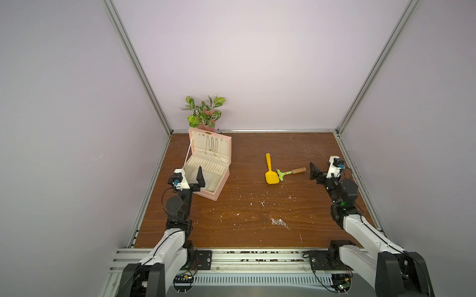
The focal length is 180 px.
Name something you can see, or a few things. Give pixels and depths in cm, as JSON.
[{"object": "silver pearl jewelry chain", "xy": [279, 221], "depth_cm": 85.2}, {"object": "green rake wooden handle", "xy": [281, 174], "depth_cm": 101.5}, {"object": "potted plant pink vase", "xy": [203, 116], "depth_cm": 90.6}, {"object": "yellow toy shovel", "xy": [271, 177], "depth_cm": 99.8}]
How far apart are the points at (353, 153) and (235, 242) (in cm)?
91.1
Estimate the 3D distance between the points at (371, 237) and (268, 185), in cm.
52.7
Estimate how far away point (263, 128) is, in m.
1.30
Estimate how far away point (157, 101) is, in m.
1.08
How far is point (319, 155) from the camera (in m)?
1.11
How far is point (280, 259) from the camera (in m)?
0.77
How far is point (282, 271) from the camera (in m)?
0.73
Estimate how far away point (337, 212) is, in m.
0.65
